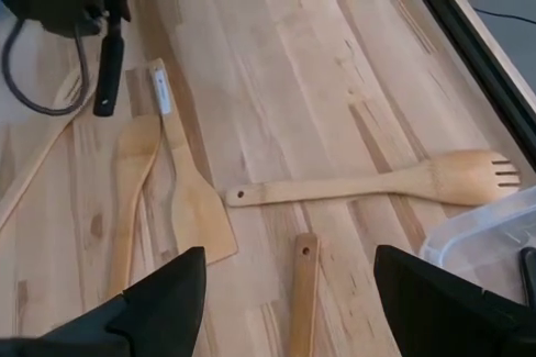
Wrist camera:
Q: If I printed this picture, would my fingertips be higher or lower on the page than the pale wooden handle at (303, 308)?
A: Higher
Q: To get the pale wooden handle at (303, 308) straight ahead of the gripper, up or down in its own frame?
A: Down
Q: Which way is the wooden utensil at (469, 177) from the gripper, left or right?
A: Right
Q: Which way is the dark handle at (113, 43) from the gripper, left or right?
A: Left
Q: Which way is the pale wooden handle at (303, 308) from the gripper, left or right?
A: Right
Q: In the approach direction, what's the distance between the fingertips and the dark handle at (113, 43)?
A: About 38.2 centimeters
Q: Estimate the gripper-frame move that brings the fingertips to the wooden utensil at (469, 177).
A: Right: 19.6 centimeters, down: 4.9 centimeters, forward: 24.2 centimeters
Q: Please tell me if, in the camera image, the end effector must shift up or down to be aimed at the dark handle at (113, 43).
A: Up
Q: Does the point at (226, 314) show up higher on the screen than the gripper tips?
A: No
